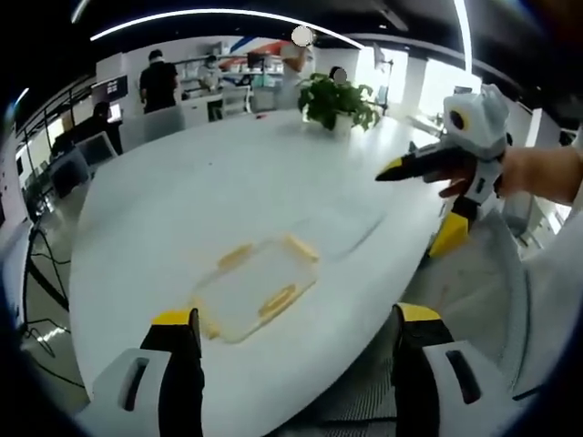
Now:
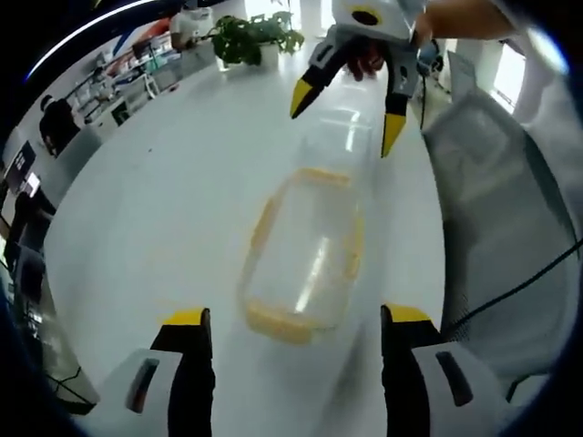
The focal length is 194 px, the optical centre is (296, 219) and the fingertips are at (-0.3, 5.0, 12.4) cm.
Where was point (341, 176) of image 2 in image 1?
[312, 255]
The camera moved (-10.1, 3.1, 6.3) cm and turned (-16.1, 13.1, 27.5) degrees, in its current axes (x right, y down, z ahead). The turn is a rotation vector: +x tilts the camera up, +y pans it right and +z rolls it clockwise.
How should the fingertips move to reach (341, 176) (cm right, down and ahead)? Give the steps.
In image 1: (312, 255)
Lens distortion: small
Corrected for the turn = (312, 255) rotated by (16.1, -13.1, -27.5) degrees = (271, 201)
Parallax in x = 271 − 341 = -70 px
Pixels from centre = 271 − 296 = -25 px
Depth = (focal length × move right − pixels from centre × move ahead) / parallax = (194 × (-10.1) − (-25) × 6.3) / (-70) = (-1959.4 − (-157.5)) / (-70) = -1801.9 / (-70) = 25.7 cm
Right of the camera ≈ 6.1 cm
Down from the camera ≈ -5.9 cm
From the fingertips = (right, down, depth) − fingertips = (6.1, -5.9, 25.7) − (-0.3, 5.0, 12.4) = (6.4, -10.9, 13.3) cm
Between the fingers? no
